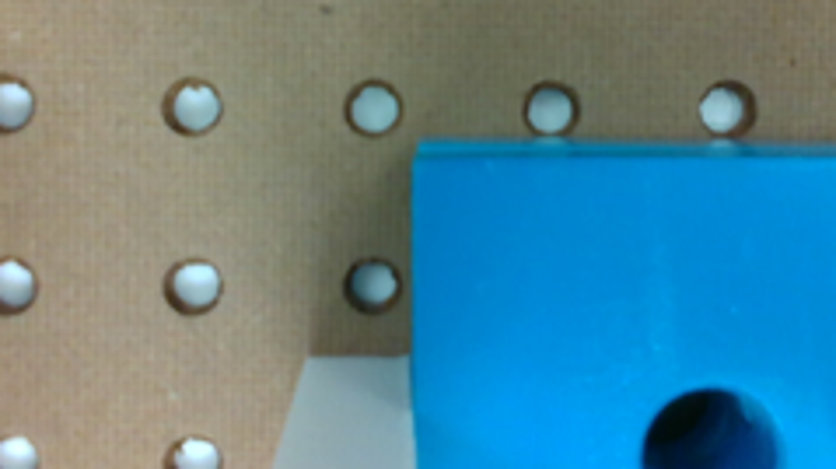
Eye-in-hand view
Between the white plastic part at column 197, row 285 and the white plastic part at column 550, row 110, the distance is 2.2 inches.
